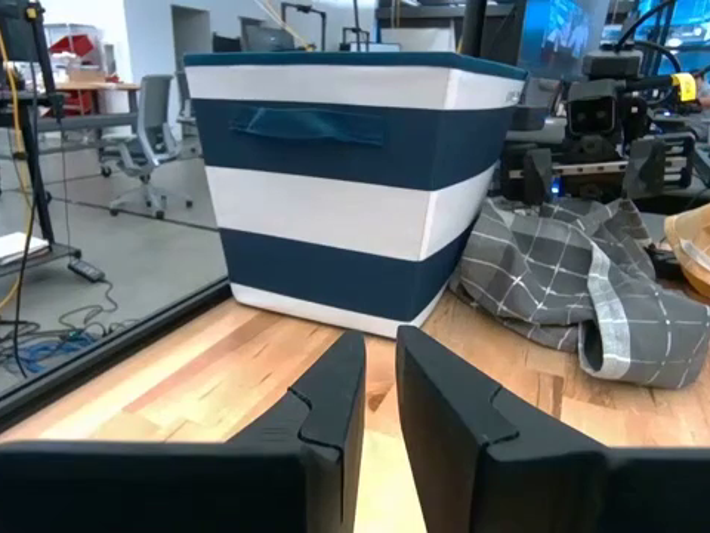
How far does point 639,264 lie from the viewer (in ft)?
1.662

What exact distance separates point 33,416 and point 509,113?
0.541 metres

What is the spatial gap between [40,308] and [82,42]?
3531 millimetres

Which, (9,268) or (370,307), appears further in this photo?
(9,268)

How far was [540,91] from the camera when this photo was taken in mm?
1211

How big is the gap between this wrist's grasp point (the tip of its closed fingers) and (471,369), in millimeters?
30

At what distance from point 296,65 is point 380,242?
16.7 cm

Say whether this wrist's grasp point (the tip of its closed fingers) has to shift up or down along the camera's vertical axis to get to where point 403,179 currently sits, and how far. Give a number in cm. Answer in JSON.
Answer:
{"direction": "up", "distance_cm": 9.3}

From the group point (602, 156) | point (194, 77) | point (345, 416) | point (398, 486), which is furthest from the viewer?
point (602, 156)

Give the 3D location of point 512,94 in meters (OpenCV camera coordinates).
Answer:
(0.161, -0.176, 0.497)

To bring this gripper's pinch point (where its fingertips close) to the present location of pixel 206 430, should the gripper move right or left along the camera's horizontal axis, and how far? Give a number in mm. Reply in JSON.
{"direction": "left", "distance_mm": 119}

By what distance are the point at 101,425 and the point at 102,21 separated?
18.678ft

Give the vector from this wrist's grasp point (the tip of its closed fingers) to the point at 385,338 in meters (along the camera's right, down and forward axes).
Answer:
(0.024, 0.053, 0.380)

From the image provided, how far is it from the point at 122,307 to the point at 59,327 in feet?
1.057

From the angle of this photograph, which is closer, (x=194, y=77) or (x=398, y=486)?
(x=398, y=486)

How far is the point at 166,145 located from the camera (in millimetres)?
4276

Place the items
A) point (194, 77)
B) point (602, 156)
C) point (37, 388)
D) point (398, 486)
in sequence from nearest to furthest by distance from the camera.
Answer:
point (398, 486)
point (37, 388)
point (194, 77)
point (602, 156)

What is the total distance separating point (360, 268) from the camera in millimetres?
461

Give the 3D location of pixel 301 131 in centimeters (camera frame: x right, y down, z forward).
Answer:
(-4.7, -11.6, 41.3)

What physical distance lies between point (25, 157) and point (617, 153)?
311.6cm

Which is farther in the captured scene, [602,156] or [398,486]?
[602,156]

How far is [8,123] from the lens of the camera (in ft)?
8.156

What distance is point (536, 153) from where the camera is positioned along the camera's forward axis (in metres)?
0.533

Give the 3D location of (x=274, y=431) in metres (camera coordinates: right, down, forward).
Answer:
(-0.010, 0.021, 0.061)

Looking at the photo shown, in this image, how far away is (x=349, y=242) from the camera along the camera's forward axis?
45.3 cm

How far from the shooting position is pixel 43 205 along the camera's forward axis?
293.4 cm

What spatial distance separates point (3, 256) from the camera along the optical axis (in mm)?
2678
